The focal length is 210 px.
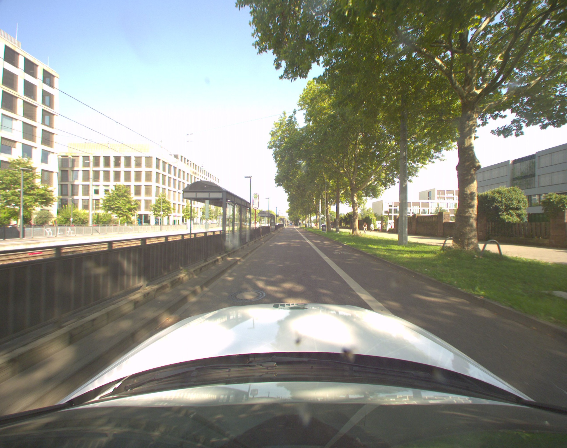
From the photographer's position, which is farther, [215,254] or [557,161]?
[557,161]

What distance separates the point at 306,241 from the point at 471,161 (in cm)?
1156

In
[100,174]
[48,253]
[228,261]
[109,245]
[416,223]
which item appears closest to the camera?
[228,261]

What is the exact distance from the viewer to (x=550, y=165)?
40761mm

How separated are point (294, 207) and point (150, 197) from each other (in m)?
39.8

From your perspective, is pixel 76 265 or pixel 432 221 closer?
pixel 76 265

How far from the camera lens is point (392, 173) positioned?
28.8 metres

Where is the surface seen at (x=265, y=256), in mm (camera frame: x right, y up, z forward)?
(-987, -1535, 9713)

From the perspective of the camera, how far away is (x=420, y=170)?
26.0 m

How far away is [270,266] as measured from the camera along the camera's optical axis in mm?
7605

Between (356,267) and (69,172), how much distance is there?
77.7 meters

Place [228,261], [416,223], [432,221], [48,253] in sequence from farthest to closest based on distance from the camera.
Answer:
[416,223] > [432,221] > [48,253] > [228,261]

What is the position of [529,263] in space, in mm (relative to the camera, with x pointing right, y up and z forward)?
(7995, -1330, 7020)

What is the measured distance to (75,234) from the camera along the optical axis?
688 inches

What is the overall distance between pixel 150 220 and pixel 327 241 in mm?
54400

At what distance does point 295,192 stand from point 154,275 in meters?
34.1

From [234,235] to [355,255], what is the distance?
5.75m

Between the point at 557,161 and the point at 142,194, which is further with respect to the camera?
the point at 142,194

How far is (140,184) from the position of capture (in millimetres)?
55044

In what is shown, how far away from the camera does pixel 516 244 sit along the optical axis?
13.9 metres

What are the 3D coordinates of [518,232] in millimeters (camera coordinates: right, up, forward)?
(15664, -662, 14414)

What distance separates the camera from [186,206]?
2407 inches

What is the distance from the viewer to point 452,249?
27.9 feet
